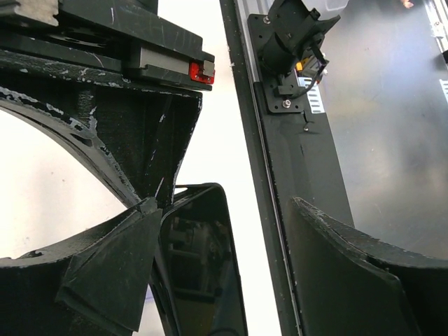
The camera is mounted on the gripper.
Operator: Kindly provide the distance between the glossy screen @ (203,267) and the black base rail @ (280,174). A rough figure will do.
Robot: Approximately 12 inches.
Operator: What depth does the camera see the glossy screen @ (203,267) at? A rough figure will do.
Robot: Approximately 6 inches.
Operator: Along the viewing direction, how far away is the black base rail @ (280,174)? A rough figure will do.
Robot: Approximately 17 inches.
Operator: distance from camera to point (378,181)? A rough figure will do.
Robot: Approximately 20 inches.
Operator: Point (232,116) farther than point (306,267) by? A rough figure will do.
Robot: Approximately 13 inches.
Operator: what is distance of point (339,274) to the camera
A rough figure will do.
Robot: Approximately 3 inches.
Operator: which one closer to camera, point (299,134) or point (429,124)?
Robot: Point (299,134).
